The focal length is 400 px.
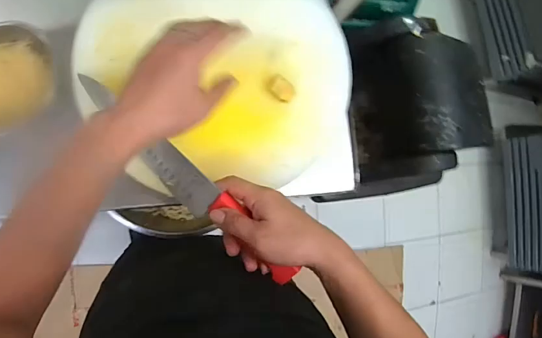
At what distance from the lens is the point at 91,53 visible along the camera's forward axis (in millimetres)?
448

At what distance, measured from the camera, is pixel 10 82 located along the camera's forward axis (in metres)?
0.455

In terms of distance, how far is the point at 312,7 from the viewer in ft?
1.710

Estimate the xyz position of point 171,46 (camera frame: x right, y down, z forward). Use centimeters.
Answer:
(-8.9, -11.7, 35.8)

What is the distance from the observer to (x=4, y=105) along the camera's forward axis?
458 millimetres

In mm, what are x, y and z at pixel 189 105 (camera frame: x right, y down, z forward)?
(-72, -58, 355)

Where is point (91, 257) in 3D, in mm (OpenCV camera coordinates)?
(-604, 306, 1238)

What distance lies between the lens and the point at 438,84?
67.8cm

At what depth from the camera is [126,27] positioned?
1.520ft

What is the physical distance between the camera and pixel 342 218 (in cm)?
150.2

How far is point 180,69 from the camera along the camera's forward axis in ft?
1.147

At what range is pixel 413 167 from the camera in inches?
29.51
